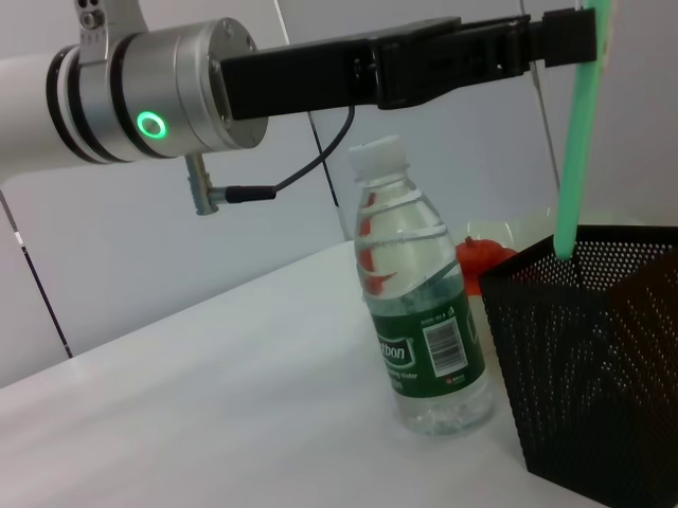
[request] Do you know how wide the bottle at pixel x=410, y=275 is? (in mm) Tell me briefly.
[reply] Close to 59 mm.
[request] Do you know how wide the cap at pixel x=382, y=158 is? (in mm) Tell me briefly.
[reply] Close to 19 mm.
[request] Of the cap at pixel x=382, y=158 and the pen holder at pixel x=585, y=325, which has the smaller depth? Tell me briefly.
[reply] Looks like the pen holder.
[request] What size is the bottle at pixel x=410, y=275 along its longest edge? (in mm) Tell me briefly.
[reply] 178 mm.
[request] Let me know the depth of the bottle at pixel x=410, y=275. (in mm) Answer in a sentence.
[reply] I'd estimate 358 mm.
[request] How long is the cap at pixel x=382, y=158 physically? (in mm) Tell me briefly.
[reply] around 30 mm
